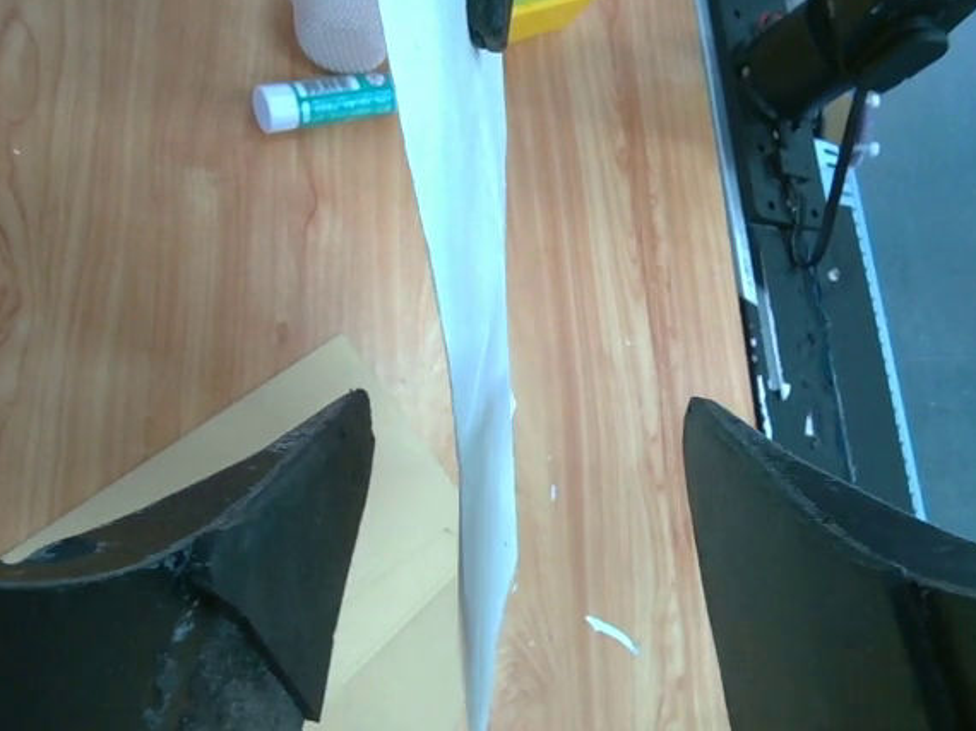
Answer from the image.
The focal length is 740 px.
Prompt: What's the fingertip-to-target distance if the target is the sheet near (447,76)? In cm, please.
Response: 6.7 centimetres

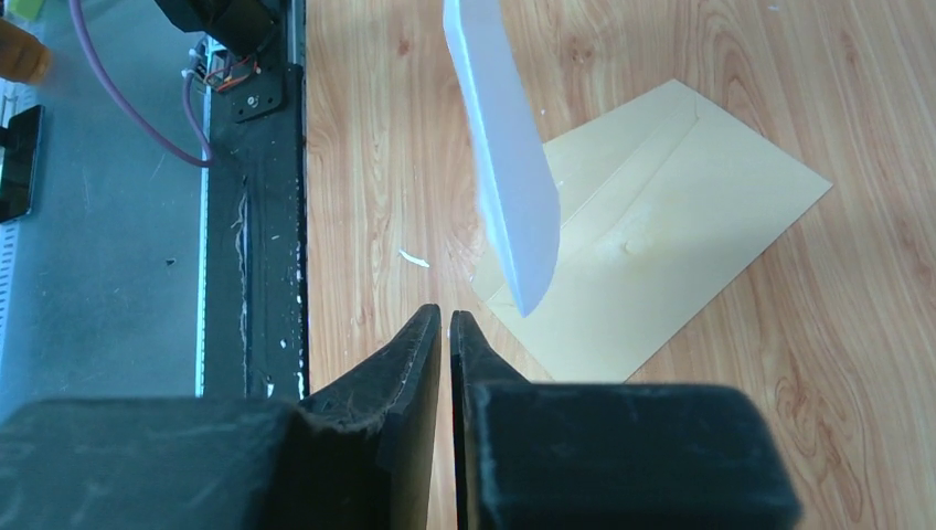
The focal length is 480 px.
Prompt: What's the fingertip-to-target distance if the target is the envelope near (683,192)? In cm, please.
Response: 25.4 centimetres

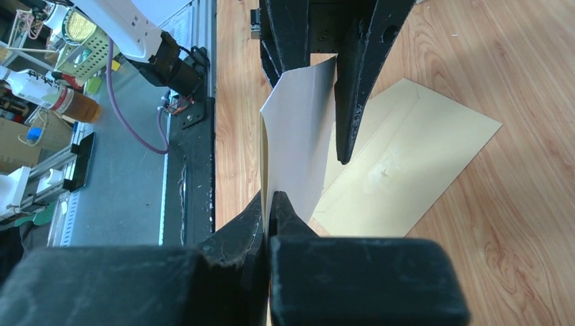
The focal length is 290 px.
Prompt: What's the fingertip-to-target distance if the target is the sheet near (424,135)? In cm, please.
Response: 27.1 centimetres

